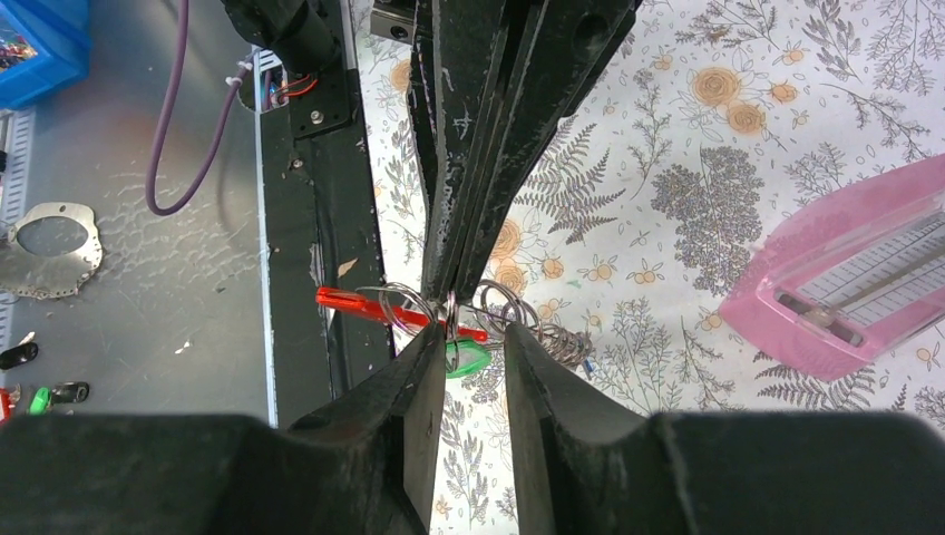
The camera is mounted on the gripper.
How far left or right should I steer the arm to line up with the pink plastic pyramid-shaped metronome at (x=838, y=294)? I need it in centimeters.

My estimate is 21.4 cm to the right.

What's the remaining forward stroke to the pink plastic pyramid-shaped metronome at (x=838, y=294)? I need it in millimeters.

89 mm in the pointing direction.

